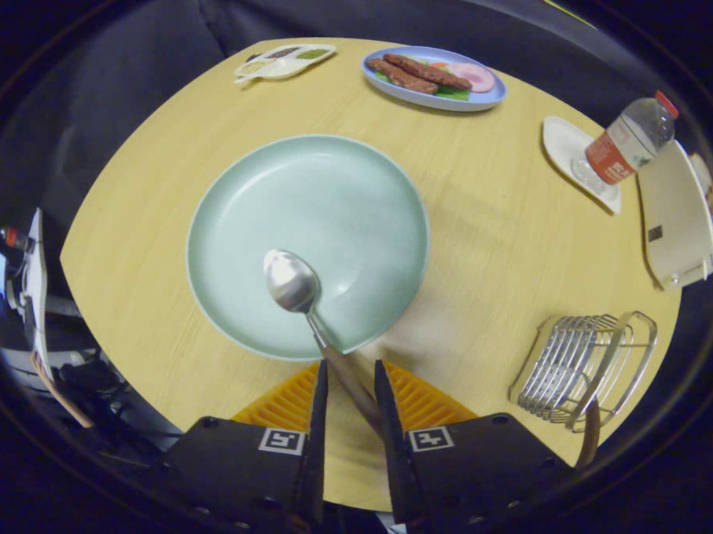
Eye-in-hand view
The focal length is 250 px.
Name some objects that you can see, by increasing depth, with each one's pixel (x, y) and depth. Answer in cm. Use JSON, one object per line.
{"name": "light green plate", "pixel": [341, 205], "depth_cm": 21.4}
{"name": "brown sausage", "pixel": [400, 78], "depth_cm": 23.0}

